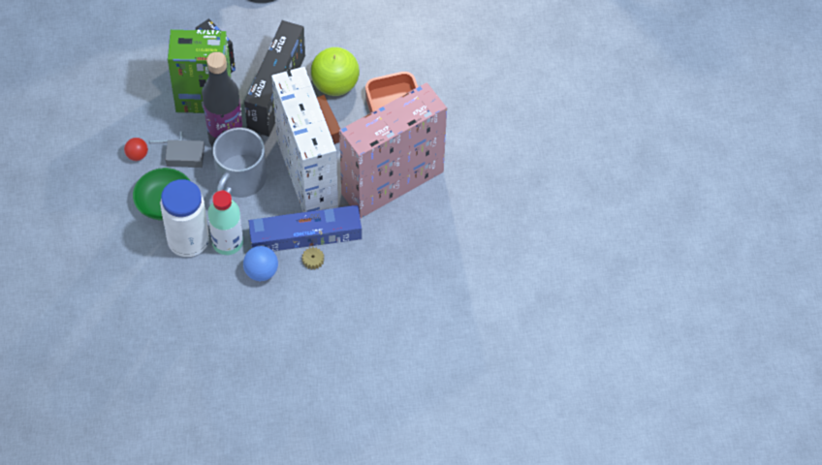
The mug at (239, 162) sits 3.41 m from the camera.
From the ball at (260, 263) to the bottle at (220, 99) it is 0.28 m.
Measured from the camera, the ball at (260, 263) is 3.26 m away.
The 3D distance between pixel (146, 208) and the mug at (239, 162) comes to 0.18 m.
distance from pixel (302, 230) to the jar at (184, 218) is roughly 0.21 m
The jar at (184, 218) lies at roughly 3.22 m from the camera.
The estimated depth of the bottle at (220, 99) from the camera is 3.30 m.
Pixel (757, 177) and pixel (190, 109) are 0.97 m apart.
